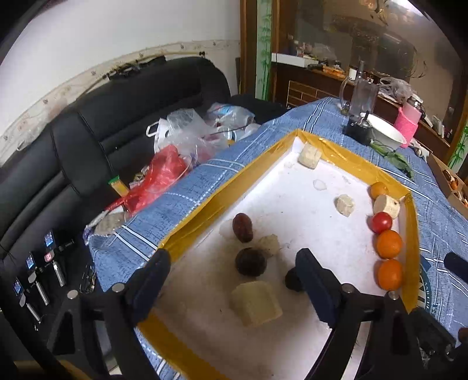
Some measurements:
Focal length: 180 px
If the small orange fruit @ (379, 189) were pushed sideways toward the image's middle, would it go left or right?
Answer: left
If the red tomato @ (381, 222) and the dark red date traded places, would the red tomato @ (381, 222) end up to the left or right of the dark red date?
Answer: left
In a swap of the dark red date and the red tomato @ (381, 222), is the dark red date's trip across the image toward the left or right?
Answer: right
